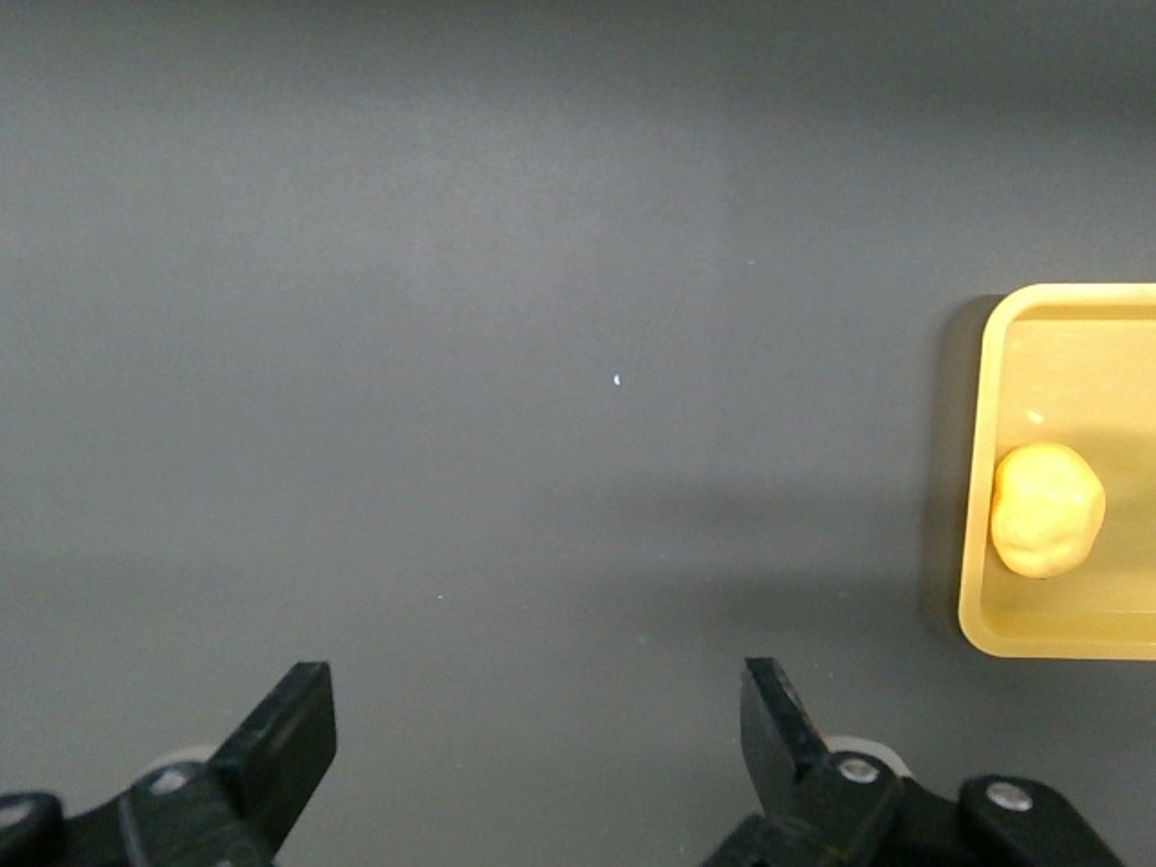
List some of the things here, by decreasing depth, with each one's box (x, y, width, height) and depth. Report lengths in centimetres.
yellow plastic tray: [959, 284, 197, 375]; 48.7 cm
yellow dough ball: [990, 443, 115, 135]; 46.6 cm

